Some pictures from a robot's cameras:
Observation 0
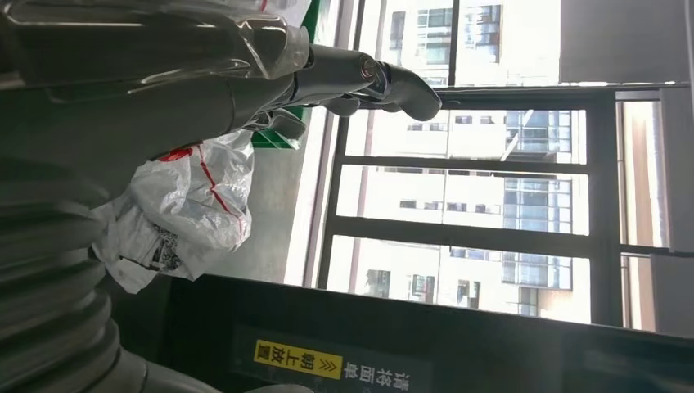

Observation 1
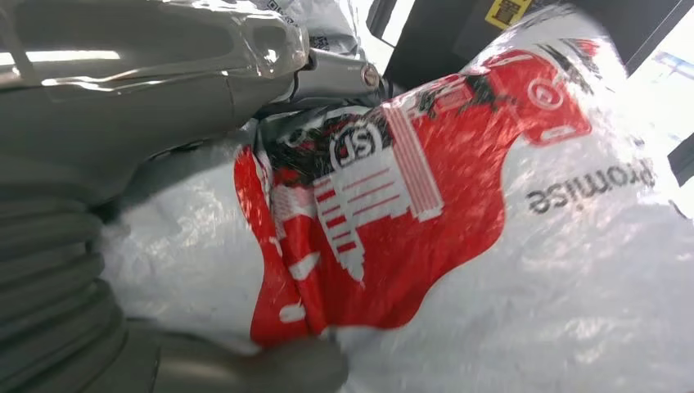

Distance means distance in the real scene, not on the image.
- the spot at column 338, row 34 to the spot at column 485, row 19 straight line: 94 mm
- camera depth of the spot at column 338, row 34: 224 mm
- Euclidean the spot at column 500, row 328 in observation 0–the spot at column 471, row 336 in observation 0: 25 mm
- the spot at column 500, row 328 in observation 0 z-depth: 295 mm
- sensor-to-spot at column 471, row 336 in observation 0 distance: 299 mm
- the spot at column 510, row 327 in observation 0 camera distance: 294 mm
